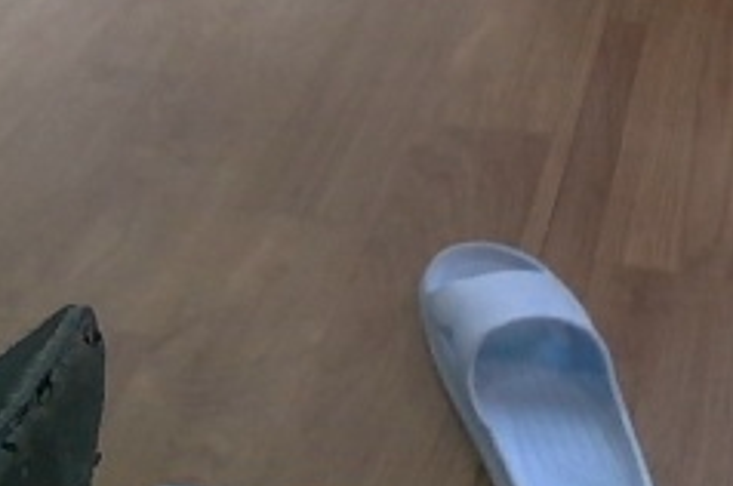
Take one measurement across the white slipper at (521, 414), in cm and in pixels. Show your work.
True size ~ 9.2 cm
Edge pixels: (472, 437), (612, 372)
Size in the image = sqrt((612 - 472)**2 + (437 - 372)**2) = 154 px
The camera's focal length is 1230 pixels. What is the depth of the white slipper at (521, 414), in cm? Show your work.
Depth = focal length * true size / size in the image = 1230 * 9.2 / 154 = 73.5 cm
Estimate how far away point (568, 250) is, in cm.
85.0
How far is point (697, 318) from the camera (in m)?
0.792
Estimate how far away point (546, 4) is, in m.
1.139
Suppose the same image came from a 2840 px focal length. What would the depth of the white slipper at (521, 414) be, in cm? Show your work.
Depth = focal length * true size / size in the image = 2840 * 9.2 / 154 = 169.7 cm
